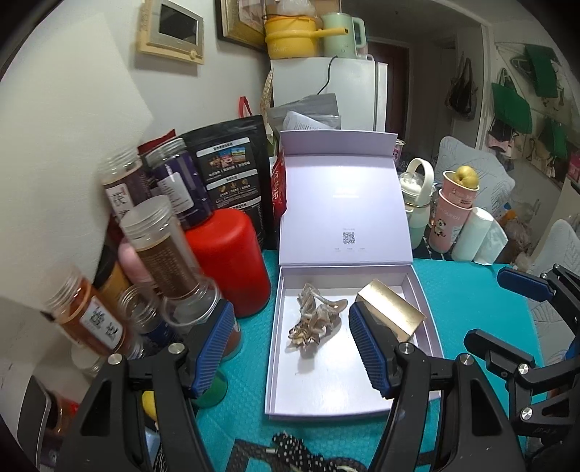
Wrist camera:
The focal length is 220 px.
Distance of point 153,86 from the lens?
Roughly 0.294 metres from the viewpoint.

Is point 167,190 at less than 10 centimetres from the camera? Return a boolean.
False

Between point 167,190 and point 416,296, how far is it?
That's roughly 0.394 metres.

